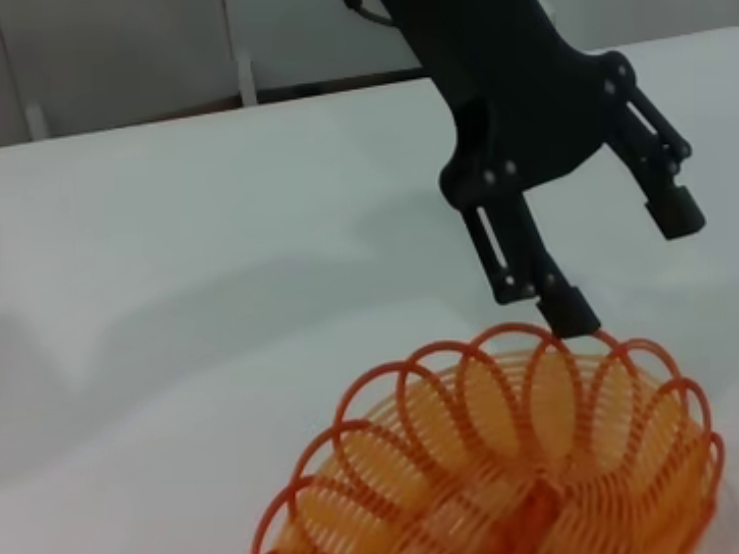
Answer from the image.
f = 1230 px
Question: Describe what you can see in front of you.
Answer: A black two-fingered gripper reaches in from the top, above an orange woven basket with a looped rim. The basket sits on a plain white surface, with grey panels behind it. A soft shadow falls across the surface on the left.

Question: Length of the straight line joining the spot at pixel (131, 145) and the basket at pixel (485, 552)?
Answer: Just about 393 mm.

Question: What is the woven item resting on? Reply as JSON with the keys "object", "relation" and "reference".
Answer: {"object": "basket", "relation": "on", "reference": "white surface"}

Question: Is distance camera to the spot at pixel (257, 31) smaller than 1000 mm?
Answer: No

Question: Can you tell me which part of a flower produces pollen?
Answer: The anther

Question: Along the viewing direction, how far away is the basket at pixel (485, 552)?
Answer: Estimated at 461 mm.

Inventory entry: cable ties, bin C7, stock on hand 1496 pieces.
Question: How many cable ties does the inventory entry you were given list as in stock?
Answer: The entry lists 1496 pieces in stock.

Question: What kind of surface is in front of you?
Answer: A plain white surface

